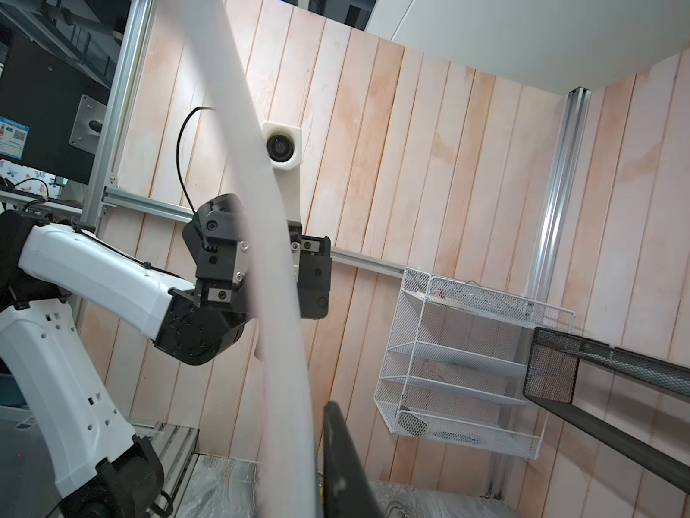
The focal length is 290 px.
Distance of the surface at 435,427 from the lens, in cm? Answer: 61.4 cm
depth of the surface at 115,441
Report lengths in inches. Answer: 11.9 in
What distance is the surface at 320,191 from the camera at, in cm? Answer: 68.0 cm
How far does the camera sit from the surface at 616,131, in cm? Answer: 70.7 cm
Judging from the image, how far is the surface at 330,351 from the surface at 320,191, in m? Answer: 0.349 m
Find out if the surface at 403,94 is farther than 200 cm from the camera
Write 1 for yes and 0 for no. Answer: 0
